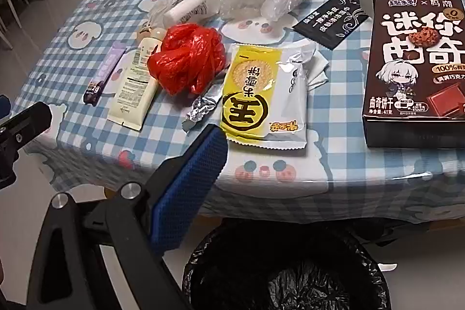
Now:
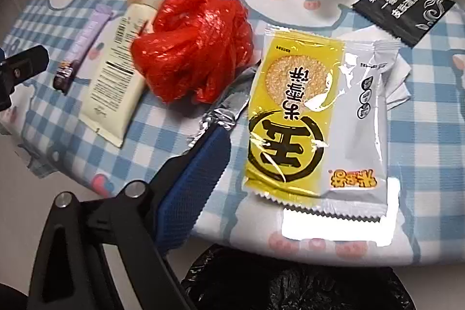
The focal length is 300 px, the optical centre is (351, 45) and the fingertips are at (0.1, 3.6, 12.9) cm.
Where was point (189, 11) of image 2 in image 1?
[184, 38]
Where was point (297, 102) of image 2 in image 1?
[252, 87]
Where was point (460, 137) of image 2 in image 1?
[362, 102]
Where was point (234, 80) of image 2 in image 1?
[214, 78]
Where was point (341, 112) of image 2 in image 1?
[279, 90]
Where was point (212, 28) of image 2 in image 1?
[198, 45]
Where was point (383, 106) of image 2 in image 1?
[304, 84]
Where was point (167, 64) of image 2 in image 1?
[172, 68]
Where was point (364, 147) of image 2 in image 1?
[291, 108]
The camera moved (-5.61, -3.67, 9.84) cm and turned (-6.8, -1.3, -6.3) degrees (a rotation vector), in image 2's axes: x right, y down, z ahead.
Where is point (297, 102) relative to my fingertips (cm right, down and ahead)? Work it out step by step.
Match in image 1: (252, 87)
Lens distortion: small
With the camera's turn undone = (252, 87) rotated by (6.8, 1.3, 6.3) degrees = (258, 40)
Parallax in y = 40 - 102 = -62 px
Pixels from centre = 40 - 45 = -5 px
Depth = (focal length · move down - pixels from centre · move ahead) / parallax = (300 · (-3.67) - (-5) · 9.84) / (-62) = (-1101 - (-49.2)) / (-62) = -1051.8 / (-62) = 17.0 cm
Right of the camera = (x - centre x) · depth / focal length = (297 - 351) · 17.0 / 300 = -3.1 cm
Down from the camera = (y - centre y) · depth / focal length = (102 - 45) · 17.0 / 300 = 3.2 cm
From the fingertips = (right, down, depth) - fingertips = (-3.1, 3.2, 17.0) - (0.1, 3.6, 12.9) = (-3.2, -0.4, 4.1) cm
Between the fingers? no
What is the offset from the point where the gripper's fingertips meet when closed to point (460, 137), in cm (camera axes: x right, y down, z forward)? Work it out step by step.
Match in image 1: (362, 102)
Lens distortion: too large to triangulate
Depth ≈ 17.2 cm
Right of the camera ≈ 6.8 cm
Down from the camera ≈ 5.7 cm
From the fingertips = (right, down, depth) - fingertips = (6.8, 5.7, 17.2) - (0.1, 3.6, 12.9) = (6.7, 2.1, 4.3) cm
Between the fingers? no
